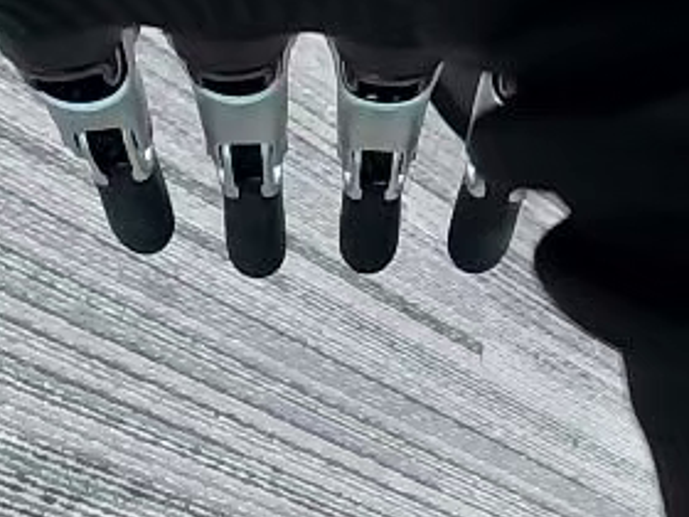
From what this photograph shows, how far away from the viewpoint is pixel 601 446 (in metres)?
0.616

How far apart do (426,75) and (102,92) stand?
2.25 inches

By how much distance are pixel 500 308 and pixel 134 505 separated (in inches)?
14.05

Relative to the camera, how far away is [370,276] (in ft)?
1.812

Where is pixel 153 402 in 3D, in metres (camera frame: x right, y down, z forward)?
(-0.102, 0.076, 0.401)

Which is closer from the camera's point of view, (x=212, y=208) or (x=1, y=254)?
(x=1, y=254)

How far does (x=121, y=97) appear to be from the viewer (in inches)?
5.33

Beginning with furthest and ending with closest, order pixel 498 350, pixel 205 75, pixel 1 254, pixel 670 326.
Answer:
pixel 498 350
pixel 1 254
pixel 205 75
pixel 670 326

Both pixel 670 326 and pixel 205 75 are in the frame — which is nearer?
pixel 670 326

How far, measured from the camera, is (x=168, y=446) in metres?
0.392

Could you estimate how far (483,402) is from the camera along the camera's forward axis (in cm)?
55.7

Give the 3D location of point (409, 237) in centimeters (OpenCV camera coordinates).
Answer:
(4.9, -1.4, 60.1)

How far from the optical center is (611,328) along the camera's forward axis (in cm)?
6.5

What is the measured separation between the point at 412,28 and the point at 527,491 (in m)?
0.508

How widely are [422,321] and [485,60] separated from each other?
0.501 m

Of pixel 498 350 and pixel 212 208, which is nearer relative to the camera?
pixel 212 208

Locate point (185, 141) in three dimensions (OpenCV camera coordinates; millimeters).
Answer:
(-102, -72, 512)

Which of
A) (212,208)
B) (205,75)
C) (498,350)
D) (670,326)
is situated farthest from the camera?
(498,350)

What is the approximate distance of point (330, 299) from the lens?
1.701 ft

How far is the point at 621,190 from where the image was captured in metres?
0.060

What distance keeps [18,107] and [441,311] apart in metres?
0.312

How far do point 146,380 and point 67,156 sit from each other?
0.457 feet

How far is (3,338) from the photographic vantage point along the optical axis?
37.1 centimetres
